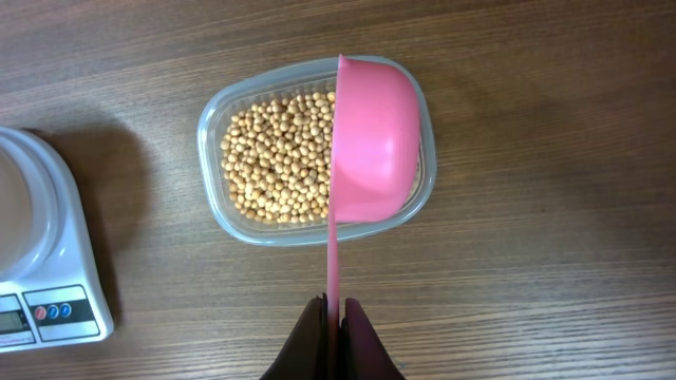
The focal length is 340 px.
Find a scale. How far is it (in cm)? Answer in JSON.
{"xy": [55, 312], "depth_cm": 32.9}
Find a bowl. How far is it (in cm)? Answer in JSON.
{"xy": [306, 77], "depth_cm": 23.2}
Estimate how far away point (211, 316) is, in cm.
33.0
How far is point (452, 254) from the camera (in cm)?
29.8
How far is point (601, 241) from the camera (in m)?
0.283
